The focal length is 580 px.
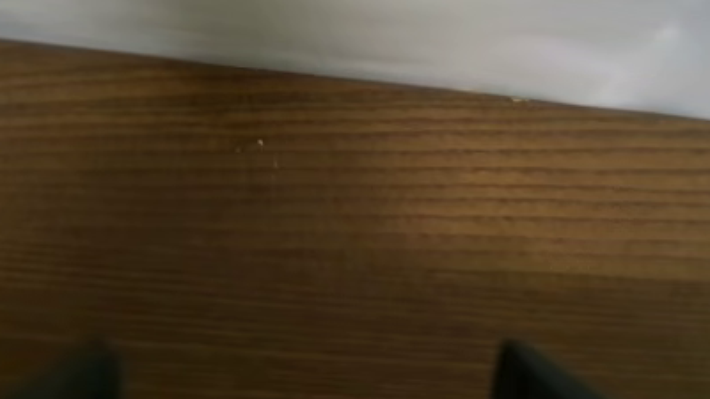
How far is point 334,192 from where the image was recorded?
0.238 meters

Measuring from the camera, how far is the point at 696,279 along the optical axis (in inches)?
9.80

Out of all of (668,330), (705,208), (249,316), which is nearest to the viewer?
(249,316)

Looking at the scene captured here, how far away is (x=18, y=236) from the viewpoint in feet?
0.700

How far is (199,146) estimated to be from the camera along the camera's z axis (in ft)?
0.777

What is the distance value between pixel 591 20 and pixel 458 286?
11.3 cm

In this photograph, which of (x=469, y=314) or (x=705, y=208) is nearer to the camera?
(x=469, y=314)

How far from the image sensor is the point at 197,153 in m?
0.236

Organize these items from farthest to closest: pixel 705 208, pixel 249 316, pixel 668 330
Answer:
pixel 705 208 → pixel 668 330 → pixel 249 316

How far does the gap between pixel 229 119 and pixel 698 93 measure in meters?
0.206

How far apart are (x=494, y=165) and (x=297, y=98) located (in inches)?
3.55

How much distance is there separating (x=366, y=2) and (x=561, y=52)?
0.084m

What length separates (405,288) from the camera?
0.747 feet

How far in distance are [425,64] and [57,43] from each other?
0.165m

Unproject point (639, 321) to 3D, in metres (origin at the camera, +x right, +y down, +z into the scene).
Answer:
(0.110, 0.047, 0.238)

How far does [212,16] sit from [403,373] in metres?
0.158

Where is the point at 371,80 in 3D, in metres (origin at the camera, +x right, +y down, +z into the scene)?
(0.007, -0.054, 0.260)

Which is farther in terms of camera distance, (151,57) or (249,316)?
(151,57)

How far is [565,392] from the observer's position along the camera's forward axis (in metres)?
0.083

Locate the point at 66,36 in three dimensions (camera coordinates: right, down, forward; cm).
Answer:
(-12.8, -7.2, 24.0)

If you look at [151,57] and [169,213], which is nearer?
[169,213]

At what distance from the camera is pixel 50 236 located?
8.47 inches

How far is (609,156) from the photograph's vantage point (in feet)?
0.863
